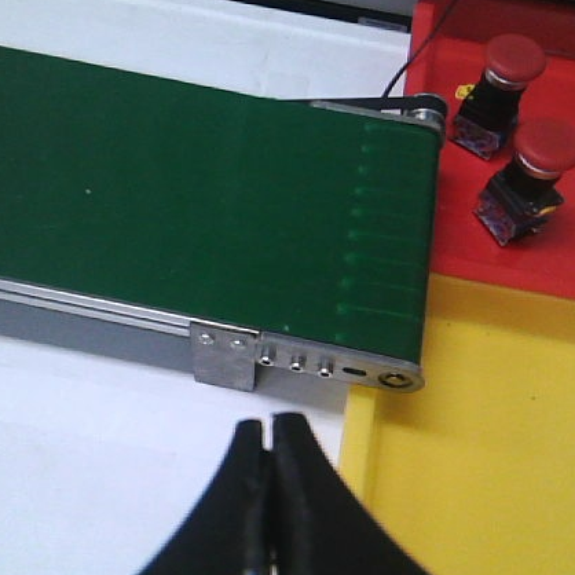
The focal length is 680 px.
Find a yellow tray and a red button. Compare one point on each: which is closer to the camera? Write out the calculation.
Yellow tray: pixel (539, 479), depth ~ 35.8 cm
Red button: pixel (515, 59), depth ~ 41.1 cm
Comparison: 35.8 < 41.1
Closer: yellow tray
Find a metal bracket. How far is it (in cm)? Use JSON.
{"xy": [222, 348], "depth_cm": 33.4}
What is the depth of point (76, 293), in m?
0.32
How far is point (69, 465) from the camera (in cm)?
35.2
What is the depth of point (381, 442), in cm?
36.4
